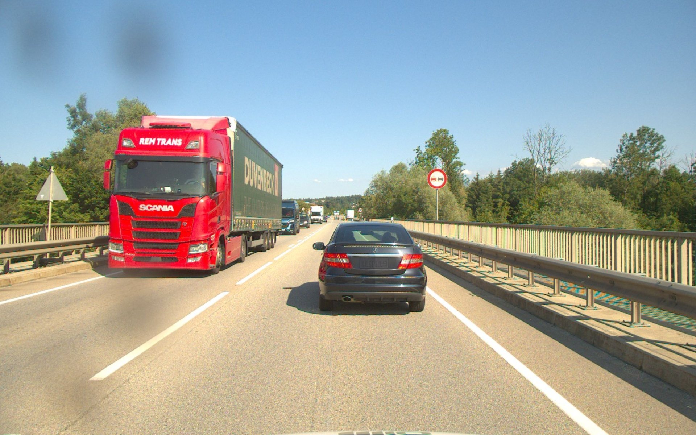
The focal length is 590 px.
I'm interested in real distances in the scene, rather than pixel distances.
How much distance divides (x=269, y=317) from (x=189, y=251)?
5.91 m

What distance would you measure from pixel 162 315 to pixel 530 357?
5533 mm

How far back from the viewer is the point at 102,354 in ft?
21.0

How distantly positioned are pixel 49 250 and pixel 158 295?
16.9 ft

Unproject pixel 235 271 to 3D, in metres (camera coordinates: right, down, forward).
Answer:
(-3.18, 1.47, 15.72)

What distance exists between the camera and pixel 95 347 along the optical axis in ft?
22.1

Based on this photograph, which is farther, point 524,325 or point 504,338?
point 524,325

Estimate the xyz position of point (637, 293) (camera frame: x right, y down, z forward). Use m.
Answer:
(3.21, 0.86, 6.61)

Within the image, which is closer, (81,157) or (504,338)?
(504,338)

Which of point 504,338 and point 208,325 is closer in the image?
point 504,338

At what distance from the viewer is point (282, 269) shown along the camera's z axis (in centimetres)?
1655

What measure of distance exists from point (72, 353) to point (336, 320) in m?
3.52

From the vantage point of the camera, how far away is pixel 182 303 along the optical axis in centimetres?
1008

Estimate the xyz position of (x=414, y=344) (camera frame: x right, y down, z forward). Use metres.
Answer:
(0.73, 1.49, 6.98)

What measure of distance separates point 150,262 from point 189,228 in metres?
1.24

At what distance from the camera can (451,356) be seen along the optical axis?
6.35 metres

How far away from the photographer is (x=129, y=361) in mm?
6077

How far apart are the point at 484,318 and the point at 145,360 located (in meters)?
4.86

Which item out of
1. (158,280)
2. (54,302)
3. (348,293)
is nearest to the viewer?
(348,293)

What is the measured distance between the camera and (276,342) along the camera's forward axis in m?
6.99

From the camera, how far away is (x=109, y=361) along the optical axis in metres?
6.08

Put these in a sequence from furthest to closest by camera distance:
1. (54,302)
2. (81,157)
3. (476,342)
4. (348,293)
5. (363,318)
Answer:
(81,157) > (54,302) > (363,318) > (348,293) > (476,342)

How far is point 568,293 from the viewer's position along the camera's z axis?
9928 mm
